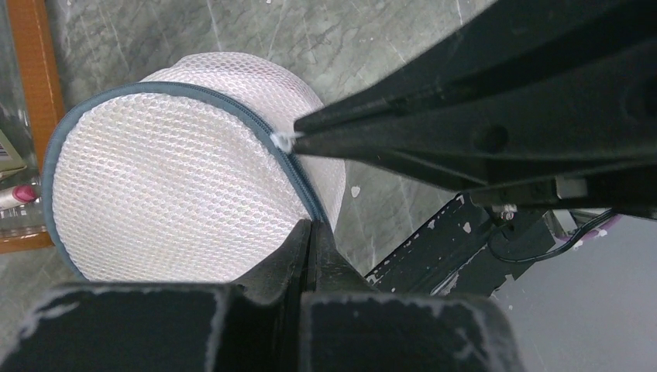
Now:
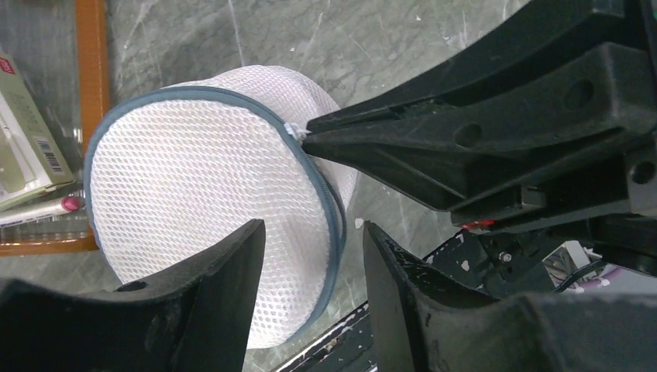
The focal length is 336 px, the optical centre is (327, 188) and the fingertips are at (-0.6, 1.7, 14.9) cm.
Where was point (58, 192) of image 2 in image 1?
[7, 181]
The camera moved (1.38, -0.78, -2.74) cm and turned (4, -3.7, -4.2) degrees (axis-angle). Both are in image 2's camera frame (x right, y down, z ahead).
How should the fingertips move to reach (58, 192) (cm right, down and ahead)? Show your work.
Match in image 1: (7, 181)
Lens distortion: small
Corrected for the turn = (7, 181) rotated by (-4, 3.7, 4.2) degrees = (47, 183)
Shift in x = 47 - 58 = -11 px
Pixels from centre = 47 - 327 = -280 px
Depth = (focal length * move right - pixels from centre * move ahead) / shift = (336 * 1.38 - (-280) * (-2.74)) / (-11) = (463.68 - 767.2) / (-11) = -303.52 / (-11) = 27.6 cm
Right of the camera ~ -22.5 cm
Down from the camera ~ 0.4 cm
Offset = (right, down, depth) - fingertips = (-22.5, 0.4, 27.6) - (-0.6, 1.7, 14.9) = (-21.9, -1.3, 12.7) cm
Is that point where the fingertips would close? no
